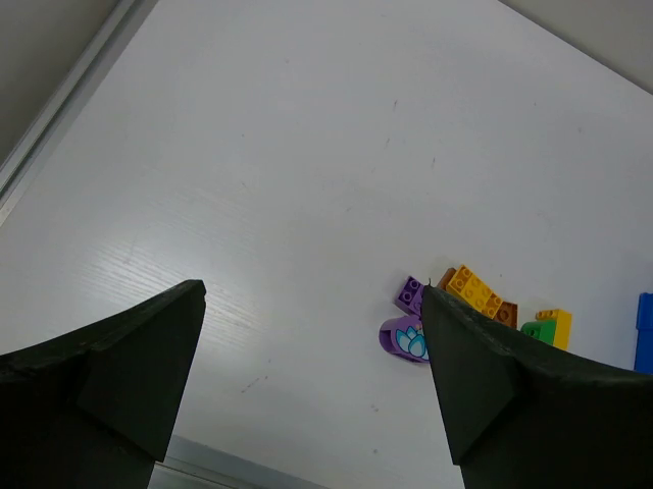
### How far from the camera would you say point (320, 239) is?
A: 680 millimeters
B: 272 millimeters
C: 1074 millimeters
D: 430 millimeters
D

### How far from the camera would you say point (61, 451) is?
A: 72 millimeters
B: 50 millimeters
C: 104 millimeters
A

### How far from the camera would you say point (575, 97) is?
A: 371 millimeters
B: 592 millimeters
C: 232 millimeters
B

